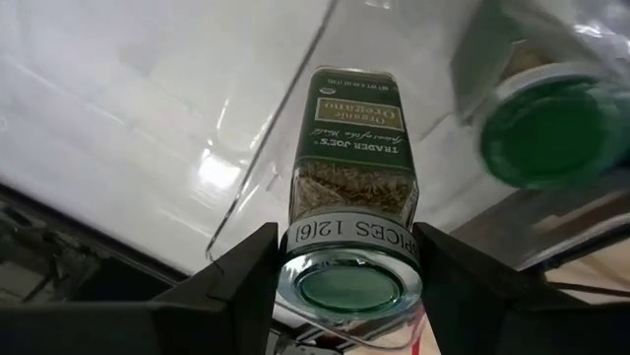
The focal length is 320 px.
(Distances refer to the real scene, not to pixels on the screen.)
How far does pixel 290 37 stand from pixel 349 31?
0.040 m

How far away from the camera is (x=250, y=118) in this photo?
26.4 cm

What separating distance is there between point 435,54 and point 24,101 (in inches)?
15.53

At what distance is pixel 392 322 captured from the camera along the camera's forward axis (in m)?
0.377

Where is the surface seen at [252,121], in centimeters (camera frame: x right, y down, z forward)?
(-5.4, -4.9, 26.5)

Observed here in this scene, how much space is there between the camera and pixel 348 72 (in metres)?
0.145

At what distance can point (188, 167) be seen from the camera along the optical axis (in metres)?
0.323

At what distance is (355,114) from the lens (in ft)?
0.391

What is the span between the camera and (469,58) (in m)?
0.194

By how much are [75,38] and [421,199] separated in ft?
1.034

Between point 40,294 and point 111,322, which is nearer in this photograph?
point 111,322

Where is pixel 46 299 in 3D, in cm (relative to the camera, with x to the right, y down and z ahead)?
(-227.1, 99.3, 264.3)

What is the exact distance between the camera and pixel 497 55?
0.189 meters

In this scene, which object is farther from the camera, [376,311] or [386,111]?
[386,111]

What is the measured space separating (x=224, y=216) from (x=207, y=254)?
0.097 metres

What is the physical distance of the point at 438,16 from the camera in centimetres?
18.4

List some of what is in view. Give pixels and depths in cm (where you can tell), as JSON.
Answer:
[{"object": "green lid", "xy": [549, 124]}, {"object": "green-labelled oregano jar", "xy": [350, 157], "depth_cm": 10.2}]
